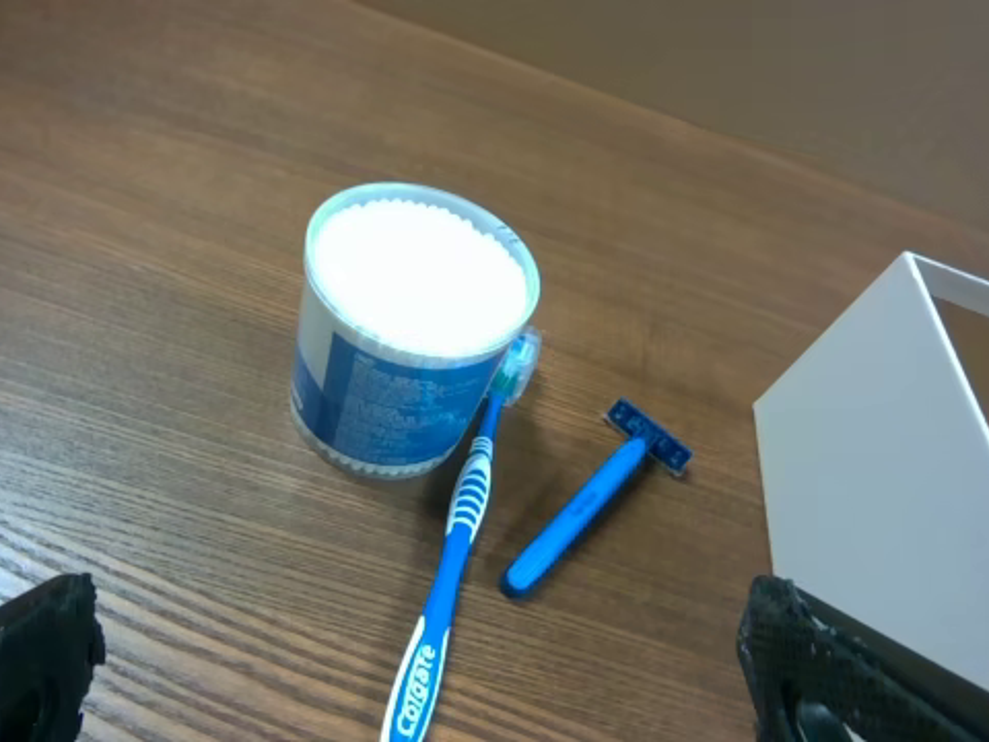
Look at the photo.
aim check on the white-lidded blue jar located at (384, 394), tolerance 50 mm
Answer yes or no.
yes
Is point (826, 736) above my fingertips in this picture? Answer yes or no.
No.
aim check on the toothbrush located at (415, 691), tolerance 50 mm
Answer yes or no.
no
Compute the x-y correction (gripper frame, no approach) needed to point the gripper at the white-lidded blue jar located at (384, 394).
Move the gripper 13 mm left and 33 mm down.
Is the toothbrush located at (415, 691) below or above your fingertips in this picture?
The toothbrush located at (415, 691) appears below the fingertips in the picture.
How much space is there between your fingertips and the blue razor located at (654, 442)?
228 mm, roughly.
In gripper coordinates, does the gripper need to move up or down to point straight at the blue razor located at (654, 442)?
For pointing at the blue razor located at (654, 442), the required vertical shift in the end effector's frame is down.
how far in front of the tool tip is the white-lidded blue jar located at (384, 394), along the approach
I'd say 127 mm.
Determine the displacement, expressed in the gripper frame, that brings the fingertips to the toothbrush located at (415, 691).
The TCP reaches the toothbrush located at (415, 691) after a tool-frame translation of 2 mm left, 111 mm down and 74 mm forward.
